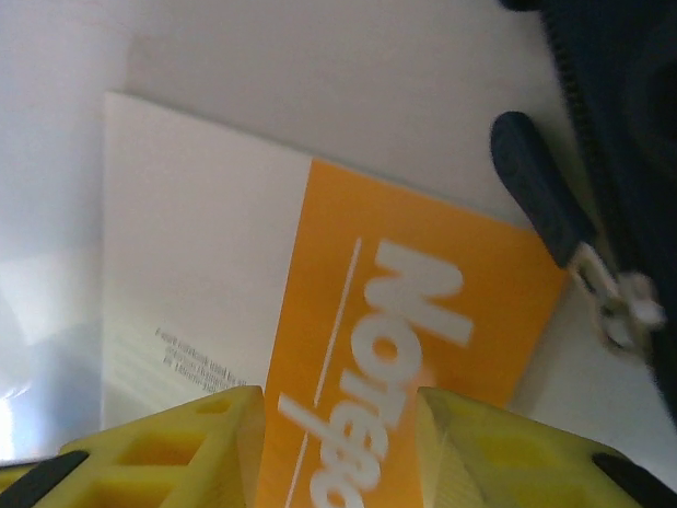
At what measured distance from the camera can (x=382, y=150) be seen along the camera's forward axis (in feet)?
0.318

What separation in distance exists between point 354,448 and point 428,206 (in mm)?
72

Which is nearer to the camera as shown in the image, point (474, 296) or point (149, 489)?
point (149, 489)

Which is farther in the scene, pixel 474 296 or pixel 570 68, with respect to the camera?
pixel 474 296

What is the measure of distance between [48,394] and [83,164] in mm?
128

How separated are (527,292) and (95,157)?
0.470ft

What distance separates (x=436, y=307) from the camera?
0.099 meters

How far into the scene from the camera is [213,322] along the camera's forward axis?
5.41 inches

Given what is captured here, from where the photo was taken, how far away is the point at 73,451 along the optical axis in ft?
0.210

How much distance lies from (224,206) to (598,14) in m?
0.097

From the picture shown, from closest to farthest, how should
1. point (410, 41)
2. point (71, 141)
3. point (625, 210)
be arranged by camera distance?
point (625, 210) < point (410, 41) < point (71, 141)

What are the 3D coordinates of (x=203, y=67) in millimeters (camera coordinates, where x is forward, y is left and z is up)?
(116, 37, 51)

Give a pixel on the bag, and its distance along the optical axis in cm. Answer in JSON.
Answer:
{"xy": [631, 122], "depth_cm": 5.1}

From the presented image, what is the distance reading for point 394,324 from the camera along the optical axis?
106 millimetres

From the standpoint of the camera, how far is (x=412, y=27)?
3.45 inches

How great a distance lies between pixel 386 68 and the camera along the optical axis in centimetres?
9.2

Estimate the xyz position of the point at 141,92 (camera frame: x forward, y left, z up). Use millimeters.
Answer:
(130, 60, 49)

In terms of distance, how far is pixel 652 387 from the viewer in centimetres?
8.2
